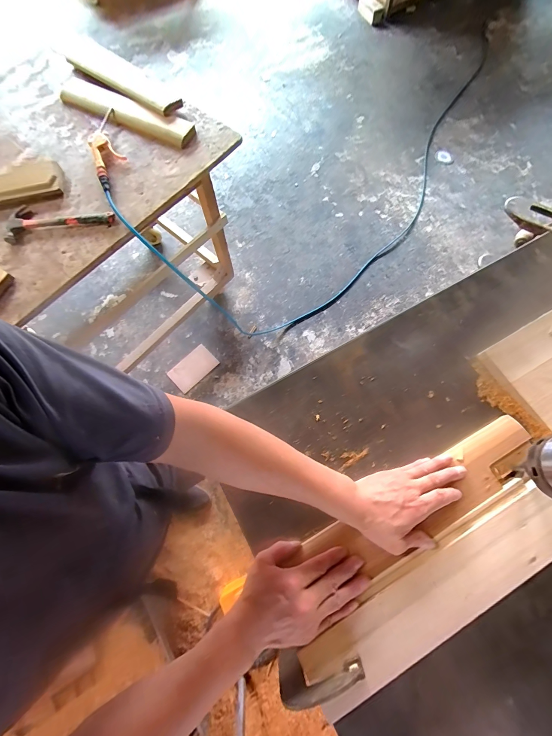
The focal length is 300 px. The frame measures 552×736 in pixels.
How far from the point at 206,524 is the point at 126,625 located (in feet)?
1.33

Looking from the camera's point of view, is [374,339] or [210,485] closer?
[374,339]

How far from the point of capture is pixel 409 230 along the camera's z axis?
1.73 m

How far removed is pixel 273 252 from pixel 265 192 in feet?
1.50

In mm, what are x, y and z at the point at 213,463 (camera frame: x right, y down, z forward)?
(-74, 115, 355)

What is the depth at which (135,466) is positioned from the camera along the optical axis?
1.549ft

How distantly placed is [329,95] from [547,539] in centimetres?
270.0

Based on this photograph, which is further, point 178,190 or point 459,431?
point 178,190

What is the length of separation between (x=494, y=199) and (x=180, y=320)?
2.00m

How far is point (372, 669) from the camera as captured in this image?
36.8cm

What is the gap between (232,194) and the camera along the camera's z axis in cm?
185.4

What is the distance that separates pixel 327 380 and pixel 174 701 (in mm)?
443

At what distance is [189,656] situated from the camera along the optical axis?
1.162 feet

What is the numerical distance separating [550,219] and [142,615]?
258.7 cm

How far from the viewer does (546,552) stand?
15.86 inches

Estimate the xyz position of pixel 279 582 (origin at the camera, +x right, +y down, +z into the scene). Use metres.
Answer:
(0.004, 0.267, 0.368)

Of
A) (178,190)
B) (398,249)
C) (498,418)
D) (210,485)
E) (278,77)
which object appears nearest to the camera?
(498,418)

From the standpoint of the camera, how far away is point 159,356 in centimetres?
154.4

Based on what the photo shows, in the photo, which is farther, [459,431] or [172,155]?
[172,155]

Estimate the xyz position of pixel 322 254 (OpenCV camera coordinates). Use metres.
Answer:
(0.262, -0.645, 1.686)

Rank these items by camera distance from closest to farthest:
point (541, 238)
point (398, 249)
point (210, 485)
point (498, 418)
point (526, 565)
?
point (526, 565) < point (498, 418) < point (541, 238) < point (210, 485) < point (398, 249)

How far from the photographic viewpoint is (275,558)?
0.40m

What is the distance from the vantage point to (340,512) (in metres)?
0.40
